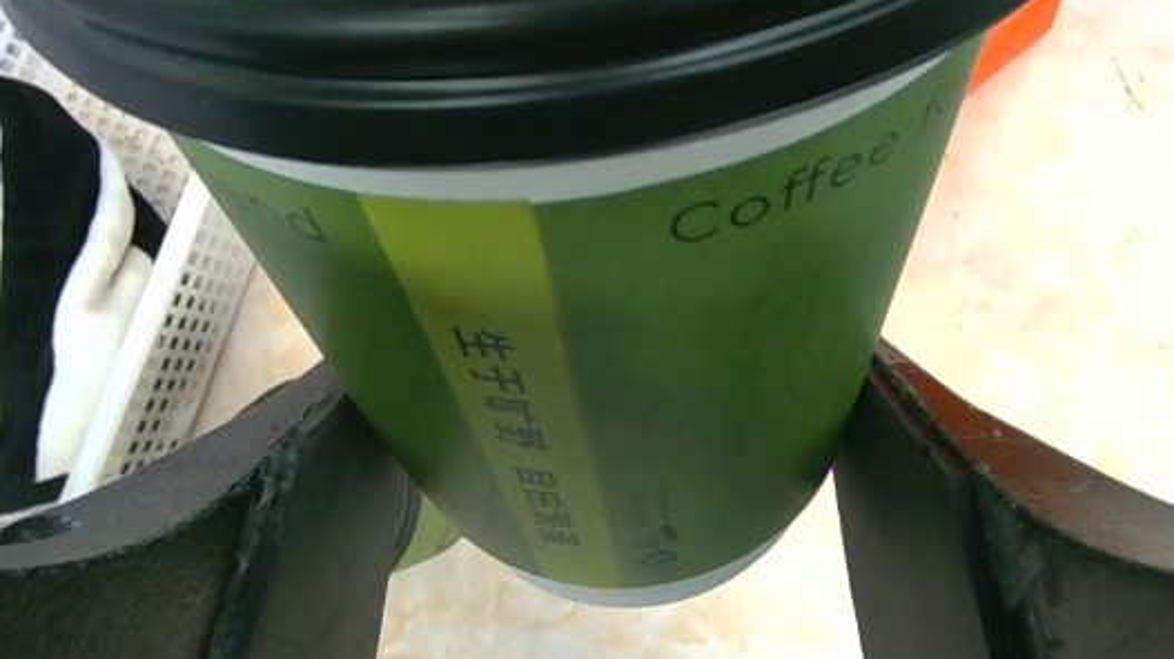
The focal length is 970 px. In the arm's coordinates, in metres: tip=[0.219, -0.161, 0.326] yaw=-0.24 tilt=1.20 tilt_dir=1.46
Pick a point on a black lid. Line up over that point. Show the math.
Black lid: at (636, 45)
Going straight down, the gripper lands at: (621, 349)
Error right in the image ≈ 0.031 m
Error up in the image ≈ -0.002 m
Image right, in the arm's axes = (cos(yaw), sin(yaw)) = (cos(-0.24), sin(-0.24)) = (0.971, -0.238)
Image up, in the arm's axes = (-sin(yaw), cos(yaw)) = (0.238, 0.971)
Move = error right × image right + error up × image up = 0.031 × (0.971, -0.238) + (-0.002) × (0.238, 0.971) = (0.030, -0.009) m
Goal = tip + move = (0.219, -0.161) + (0.030, -0.009) = (0.249, -0.170) m
Length of the move = √(0.030² + (-0.009)²) = 0.031 m
Lined up already (within 0.02 m)? 0.031 ≥ 0.02, so no
